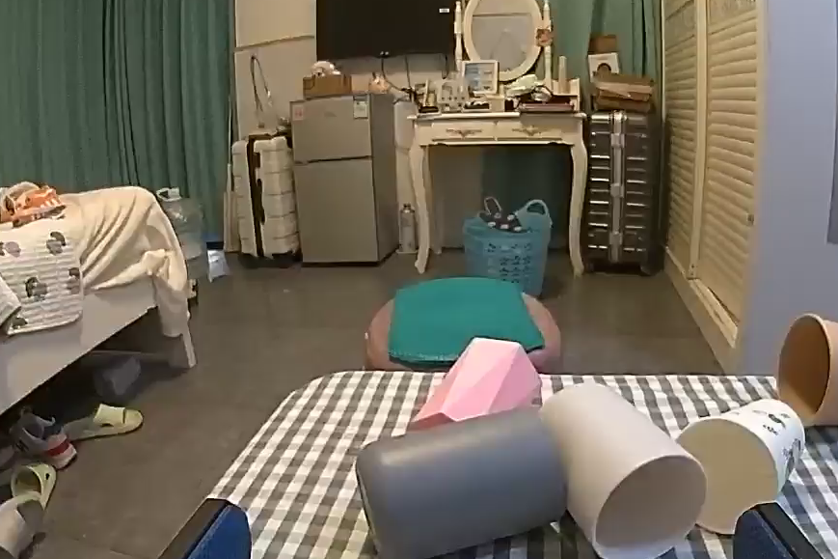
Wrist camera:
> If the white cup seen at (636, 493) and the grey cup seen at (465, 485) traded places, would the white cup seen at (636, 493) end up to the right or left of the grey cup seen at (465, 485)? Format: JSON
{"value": "left"}
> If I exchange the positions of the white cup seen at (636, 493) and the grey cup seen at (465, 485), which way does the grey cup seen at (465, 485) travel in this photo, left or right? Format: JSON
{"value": "right"}
